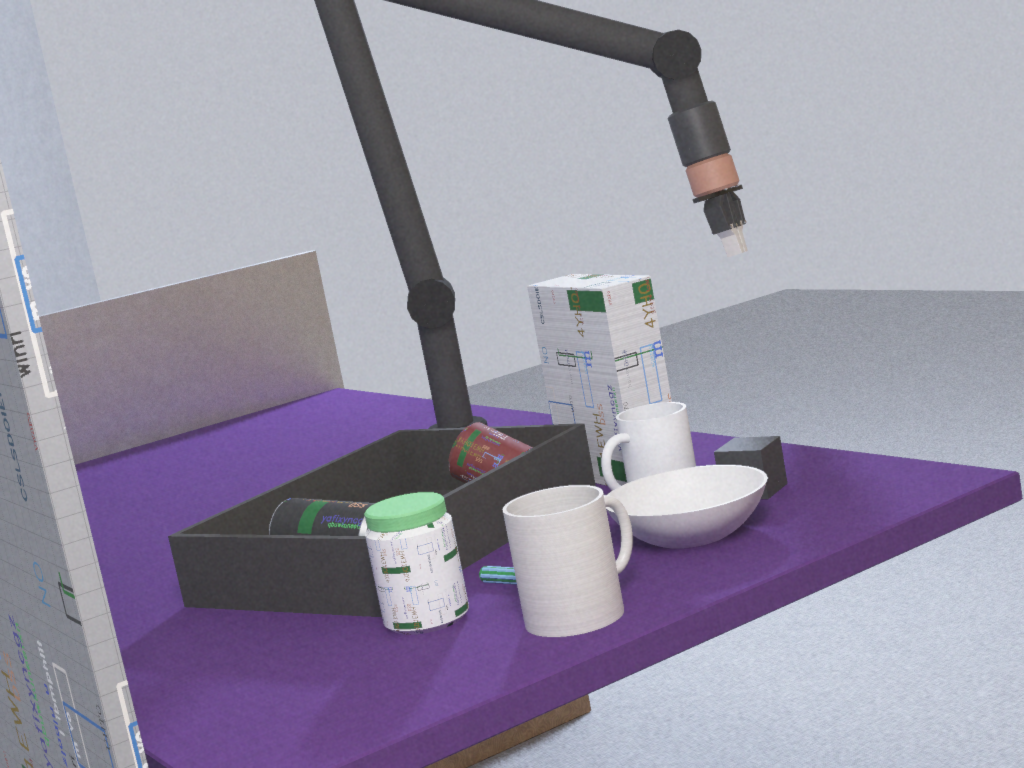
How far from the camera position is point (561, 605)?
1.325m

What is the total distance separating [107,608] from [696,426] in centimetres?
444.3

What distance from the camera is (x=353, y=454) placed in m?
1.825

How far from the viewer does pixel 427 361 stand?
2.050 meters

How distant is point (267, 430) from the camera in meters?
2.464

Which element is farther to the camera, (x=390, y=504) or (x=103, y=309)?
(x=103, y=309)

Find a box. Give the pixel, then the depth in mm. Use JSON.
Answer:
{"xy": [599, 354], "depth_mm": 1716}

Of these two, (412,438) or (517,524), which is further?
(412,438)

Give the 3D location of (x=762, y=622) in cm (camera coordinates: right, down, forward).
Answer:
(54.4, 51.7, 350.1)

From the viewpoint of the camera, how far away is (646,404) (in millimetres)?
1717

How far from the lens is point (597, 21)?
2.003m

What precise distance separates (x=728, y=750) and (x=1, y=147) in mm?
3966

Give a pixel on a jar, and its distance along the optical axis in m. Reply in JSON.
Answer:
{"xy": [415, 563], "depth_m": 1.385}

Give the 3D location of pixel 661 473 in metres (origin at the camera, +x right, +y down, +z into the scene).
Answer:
(0.148, 0.089, 1.601)

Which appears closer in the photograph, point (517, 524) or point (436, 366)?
point (517, 524)

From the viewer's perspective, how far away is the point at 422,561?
1386mm

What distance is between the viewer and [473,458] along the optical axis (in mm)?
1713

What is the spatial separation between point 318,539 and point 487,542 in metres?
0.192

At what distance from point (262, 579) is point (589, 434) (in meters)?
0.420
